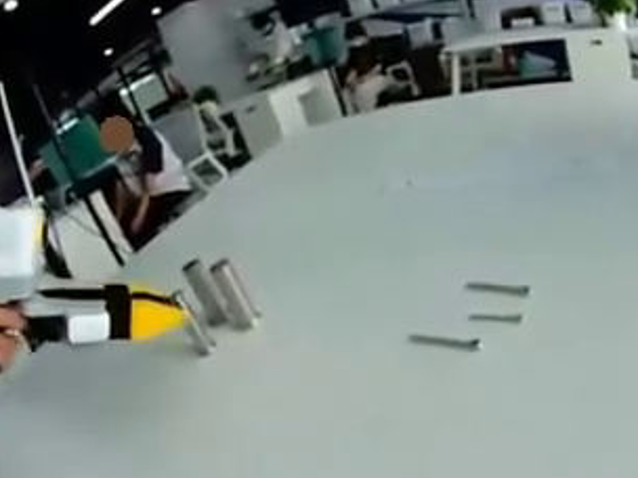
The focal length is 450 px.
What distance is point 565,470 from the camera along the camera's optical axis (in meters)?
0.171

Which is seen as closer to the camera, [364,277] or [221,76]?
[364,277]

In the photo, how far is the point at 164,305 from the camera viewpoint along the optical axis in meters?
0.340

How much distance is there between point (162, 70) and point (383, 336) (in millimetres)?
6301

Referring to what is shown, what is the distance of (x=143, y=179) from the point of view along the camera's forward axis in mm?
2370

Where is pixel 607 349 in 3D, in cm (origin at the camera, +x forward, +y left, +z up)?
(22.7, -17.8, -5.9)

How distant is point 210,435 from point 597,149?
55.8 cm

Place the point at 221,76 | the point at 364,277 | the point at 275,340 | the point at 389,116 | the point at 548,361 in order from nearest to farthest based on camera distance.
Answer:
the point at 548,361 < the point at 275,340 < the point at 364,277 < the point at 389,116 < the point at 221,76

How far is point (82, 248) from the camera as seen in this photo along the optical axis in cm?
201.1

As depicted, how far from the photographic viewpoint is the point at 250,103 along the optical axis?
137.81 inches

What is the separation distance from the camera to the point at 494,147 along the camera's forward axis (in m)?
0.609

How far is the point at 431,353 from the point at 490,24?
5237 millimetres

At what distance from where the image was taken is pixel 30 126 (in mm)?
1765

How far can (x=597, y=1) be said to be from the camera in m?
2.392

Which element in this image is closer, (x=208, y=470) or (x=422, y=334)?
(x=208, y=470)

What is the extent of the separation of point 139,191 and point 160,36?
4.305 meters

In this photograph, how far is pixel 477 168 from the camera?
1.824 ft

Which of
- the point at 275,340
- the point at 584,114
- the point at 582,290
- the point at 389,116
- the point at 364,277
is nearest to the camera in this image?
the point at 582,290

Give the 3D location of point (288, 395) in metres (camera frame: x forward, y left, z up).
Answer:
(0.294, 0.021, -0.107)

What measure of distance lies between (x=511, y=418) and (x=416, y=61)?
4.758 meters

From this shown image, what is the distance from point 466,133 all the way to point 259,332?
51.8cm

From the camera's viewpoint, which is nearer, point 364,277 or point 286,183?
point 364,277

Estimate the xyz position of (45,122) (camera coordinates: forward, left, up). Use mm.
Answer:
(1717, 1225, 591)
